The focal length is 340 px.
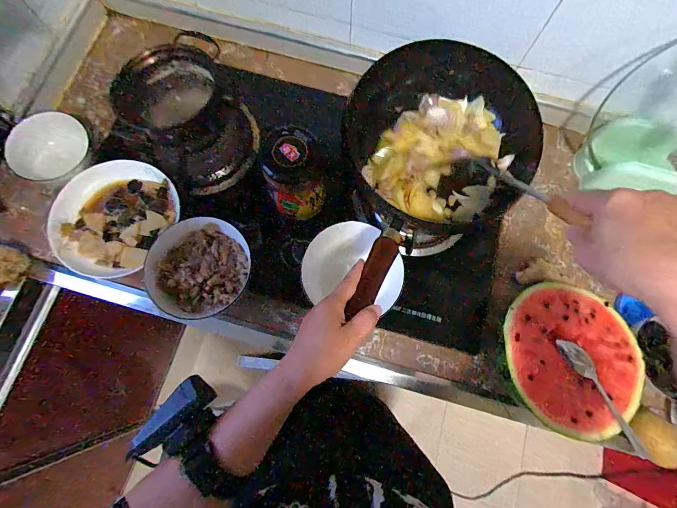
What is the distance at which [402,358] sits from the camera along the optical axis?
55.0 cm

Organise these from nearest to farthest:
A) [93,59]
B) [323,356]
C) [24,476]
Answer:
[323,356] → [24,476] → [93,59]

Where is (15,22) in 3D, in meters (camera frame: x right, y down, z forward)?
(-0.513, -0.368, 0.560)

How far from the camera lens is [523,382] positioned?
0.45m

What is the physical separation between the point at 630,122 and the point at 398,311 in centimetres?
54.1

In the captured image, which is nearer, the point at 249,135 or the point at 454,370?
the point at 454,370

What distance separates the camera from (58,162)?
62.9 cm

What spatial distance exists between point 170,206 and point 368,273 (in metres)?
0.38

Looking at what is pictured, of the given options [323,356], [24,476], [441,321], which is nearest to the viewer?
[323,356]

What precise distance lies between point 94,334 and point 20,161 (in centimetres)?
34.4

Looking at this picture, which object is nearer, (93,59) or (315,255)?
(315,255)

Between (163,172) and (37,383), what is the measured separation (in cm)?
45.7

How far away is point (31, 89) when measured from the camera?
613mm

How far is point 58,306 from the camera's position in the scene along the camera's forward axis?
2.147 feet

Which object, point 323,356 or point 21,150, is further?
point 21,150

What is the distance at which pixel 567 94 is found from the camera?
2.001 feet

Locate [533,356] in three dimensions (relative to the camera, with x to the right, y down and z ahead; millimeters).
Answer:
(270, 142, 467)

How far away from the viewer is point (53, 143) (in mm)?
594

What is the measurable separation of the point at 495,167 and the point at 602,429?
391mm

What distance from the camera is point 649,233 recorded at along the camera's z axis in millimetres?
219

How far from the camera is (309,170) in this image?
1.719 feet

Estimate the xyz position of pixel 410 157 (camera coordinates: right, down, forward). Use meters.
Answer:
(0.109, -0.146, 0.518)

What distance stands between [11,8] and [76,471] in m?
0.85
